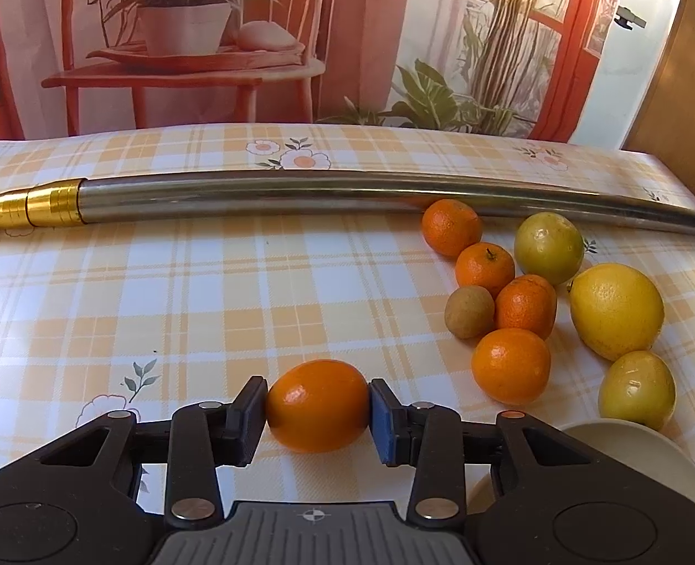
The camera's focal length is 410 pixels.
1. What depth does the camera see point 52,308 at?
Approximately 180 millimetres.
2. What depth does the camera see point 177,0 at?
Approximately 459 millimetres.
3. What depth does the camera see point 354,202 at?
Approximately 253 millimetres.
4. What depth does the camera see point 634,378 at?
Approximately 165 millimetres.
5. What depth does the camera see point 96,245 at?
Approximately 214 millimetres.
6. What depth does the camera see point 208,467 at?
Approximately 70 millimetres.
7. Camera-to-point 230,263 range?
Approximately 222 millimetres.
